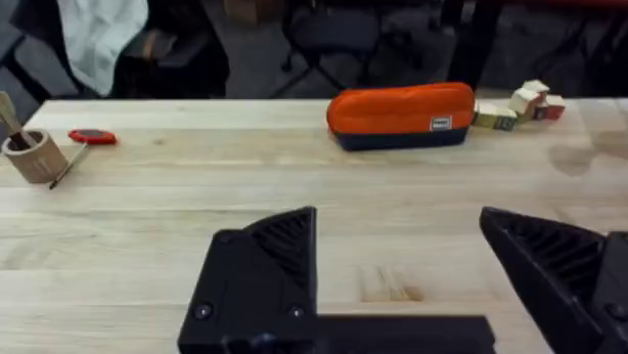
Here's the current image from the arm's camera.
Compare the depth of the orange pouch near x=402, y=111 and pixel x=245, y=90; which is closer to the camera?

The orange pouch near x=402, y=111

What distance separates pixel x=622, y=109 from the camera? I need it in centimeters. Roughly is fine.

About 69 cm

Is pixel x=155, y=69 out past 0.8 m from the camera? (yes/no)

Yes

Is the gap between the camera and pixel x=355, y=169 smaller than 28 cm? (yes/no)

No

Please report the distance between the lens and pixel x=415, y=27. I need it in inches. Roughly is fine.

About 97 in

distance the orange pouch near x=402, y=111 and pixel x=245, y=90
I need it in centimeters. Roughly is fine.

About 183 cm

